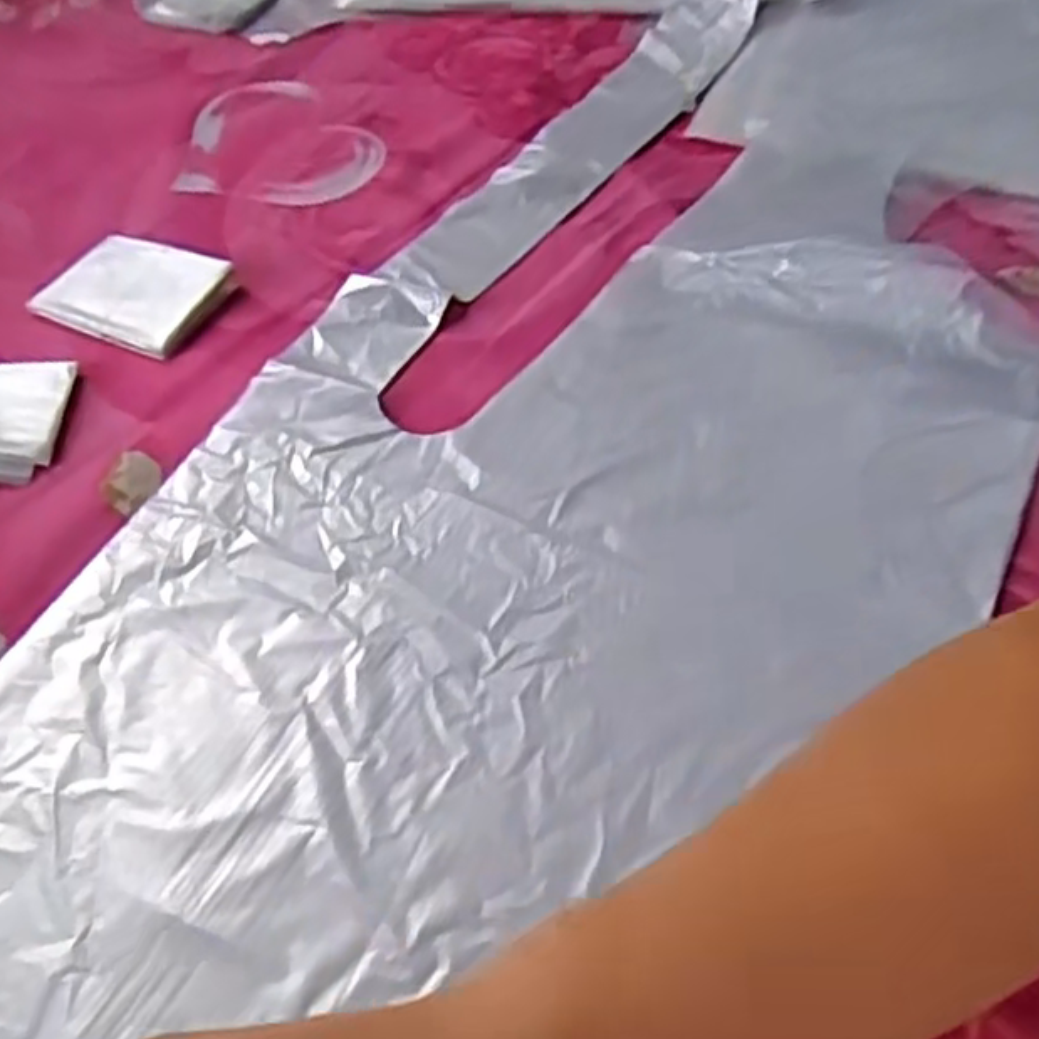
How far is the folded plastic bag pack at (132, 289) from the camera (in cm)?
53.1
